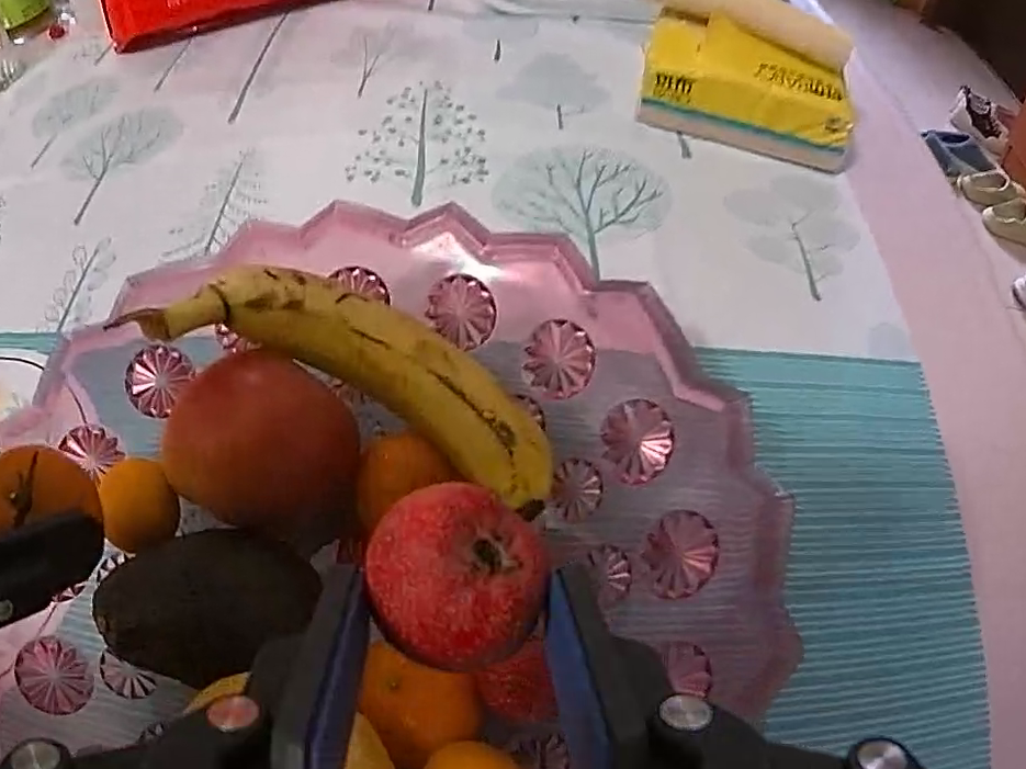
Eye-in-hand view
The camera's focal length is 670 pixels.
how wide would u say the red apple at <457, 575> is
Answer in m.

about 0.033 metres

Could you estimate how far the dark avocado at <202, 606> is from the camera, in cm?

about 19.0 centimetres

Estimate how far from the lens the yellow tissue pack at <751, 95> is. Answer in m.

about 0.337 metres

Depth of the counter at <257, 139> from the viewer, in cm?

about 39.6 centimetres

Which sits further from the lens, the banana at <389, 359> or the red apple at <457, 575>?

the banana

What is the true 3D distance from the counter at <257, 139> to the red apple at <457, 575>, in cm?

about 37.5 centimetres

